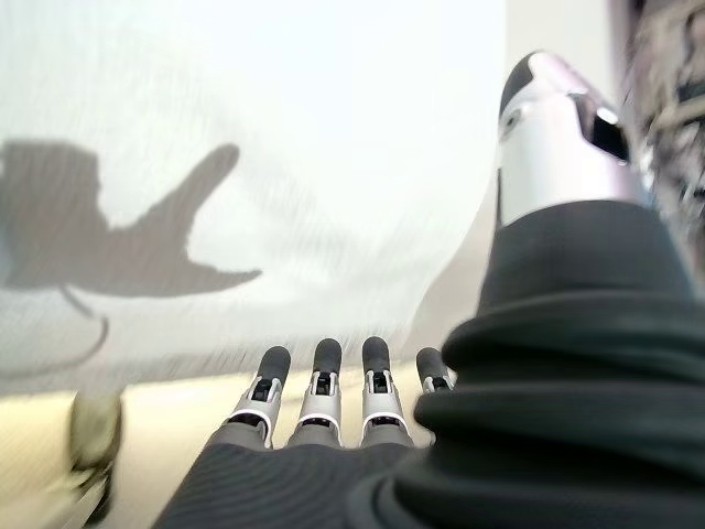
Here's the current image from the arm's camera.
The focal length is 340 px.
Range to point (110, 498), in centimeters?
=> 46.3 cm or so.
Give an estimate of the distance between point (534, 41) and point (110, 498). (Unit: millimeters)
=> My estimate is 715 mm.
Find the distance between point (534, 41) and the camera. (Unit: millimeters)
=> I'd say 257 mm.
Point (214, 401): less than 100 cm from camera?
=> Yep.
